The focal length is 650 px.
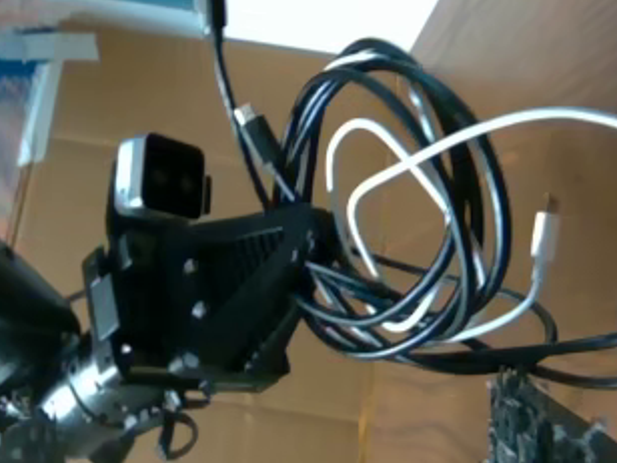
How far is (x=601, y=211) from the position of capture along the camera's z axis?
415 mm

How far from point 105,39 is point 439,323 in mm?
1030

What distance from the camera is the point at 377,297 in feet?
0.80

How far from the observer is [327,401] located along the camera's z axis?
39.35 inches

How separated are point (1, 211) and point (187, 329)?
34.23 inches

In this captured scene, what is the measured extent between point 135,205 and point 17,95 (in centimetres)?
87.7

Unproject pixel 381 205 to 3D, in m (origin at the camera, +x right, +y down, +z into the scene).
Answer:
(0.111, -0.041, 1.019)

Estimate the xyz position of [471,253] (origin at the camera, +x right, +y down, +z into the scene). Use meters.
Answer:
(0.049, 0.006, 0.201)

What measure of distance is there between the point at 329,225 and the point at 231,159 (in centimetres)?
81.0

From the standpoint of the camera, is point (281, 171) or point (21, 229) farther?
point (21, 229)

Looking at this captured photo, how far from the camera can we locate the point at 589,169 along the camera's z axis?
43.8cm

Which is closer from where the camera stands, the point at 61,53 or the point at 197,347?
the point at 197,347

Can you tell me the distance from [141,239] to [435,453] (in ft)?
1.52

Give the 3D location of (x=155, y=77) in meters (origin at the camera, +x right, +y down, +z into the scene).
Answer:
(-0.262, -0.263, 1.084)

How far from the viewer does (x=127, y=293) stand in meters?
0.27

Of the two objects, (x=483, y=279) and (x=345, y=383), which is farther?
(x=345, y=383)

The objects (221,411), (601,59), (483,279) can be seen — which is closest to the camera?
(483,279)

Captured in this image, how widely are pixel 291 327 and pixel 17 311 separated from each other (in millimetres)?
144

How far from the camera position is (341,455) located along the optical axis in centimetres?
98.6

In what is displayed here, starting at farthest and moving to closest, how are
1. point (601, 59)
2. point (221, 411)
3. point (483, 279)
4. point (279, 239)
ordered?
point (221, 411)
point (601, 59)
point (279, 239)
point (483, 279)

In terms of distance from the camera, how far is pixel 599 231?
0.41 meters

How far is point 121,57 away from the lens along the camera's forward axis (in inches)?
42.77

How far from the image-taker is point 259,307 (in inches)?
10.35
